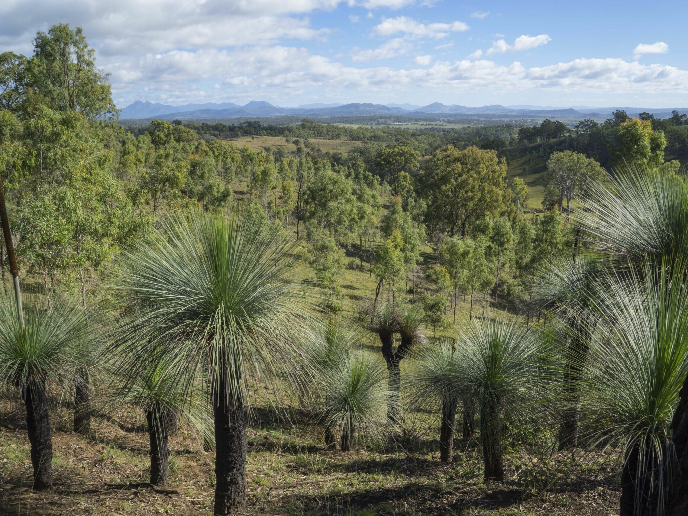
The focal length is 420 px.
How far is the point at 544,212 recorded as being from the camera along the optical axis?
54.3 m

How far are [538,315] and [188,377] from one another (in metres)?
10.7

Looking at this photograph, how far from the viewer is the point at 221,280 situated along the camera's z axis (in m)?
4.80

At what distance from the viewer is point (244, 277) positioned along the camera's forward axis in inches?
195

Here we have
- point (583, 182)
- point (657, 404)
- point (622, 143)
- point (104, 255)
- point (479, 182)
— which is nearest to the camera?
point (657, 404)

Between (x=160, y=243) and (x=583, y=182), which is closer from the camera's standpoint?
(x=160, y=243)

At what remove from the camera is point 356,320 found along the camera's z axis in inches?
659

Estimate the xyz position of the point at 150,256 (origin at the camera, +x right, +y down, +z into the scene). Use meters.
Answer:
(-2.30, -0.02, 4.95)

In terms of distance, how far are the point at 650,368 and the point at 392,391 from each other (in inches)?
303

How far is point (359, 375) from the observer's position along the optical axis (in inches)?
407

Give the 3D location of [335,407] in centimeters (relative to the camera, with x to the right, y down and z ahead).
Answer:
(-21, 364, 1028)

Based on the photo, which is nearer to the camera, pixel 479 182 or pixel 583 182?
pixel 583 182

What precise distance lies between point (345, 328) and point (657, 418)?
902 centimetres

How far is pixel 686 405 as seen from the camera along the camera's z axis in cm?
271

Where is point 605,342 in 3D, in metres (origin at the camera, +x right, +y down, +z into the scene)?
(2.68, 0.87, 4.41)

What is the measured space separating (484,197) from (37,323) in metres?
45.2

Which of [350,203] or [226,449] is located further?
[350,203]

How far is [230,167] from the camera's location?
185 feet

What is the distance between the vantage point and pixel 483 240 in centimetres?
3182

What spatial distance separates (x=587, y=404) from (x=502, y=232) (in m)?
31.1

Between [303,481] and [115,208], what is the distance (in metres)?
9.14

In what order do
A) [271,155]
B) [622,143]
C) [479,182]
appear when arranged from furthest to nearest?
1. [271,155]
2. [479,182]
3. [622,143]

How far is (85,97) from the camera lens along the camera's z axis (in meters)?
26.5
